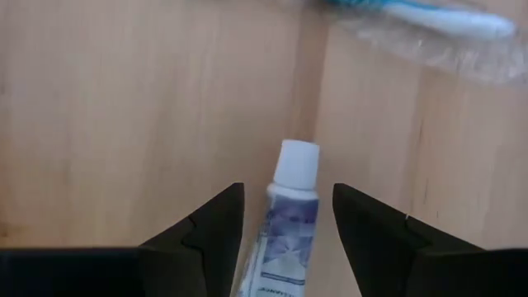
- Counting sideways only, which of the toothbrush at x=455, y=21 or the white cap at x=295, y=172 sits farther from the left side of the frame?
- the toothbrush
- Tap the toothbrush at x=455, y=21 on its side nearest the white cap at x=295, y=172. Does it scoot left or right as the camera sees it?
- right
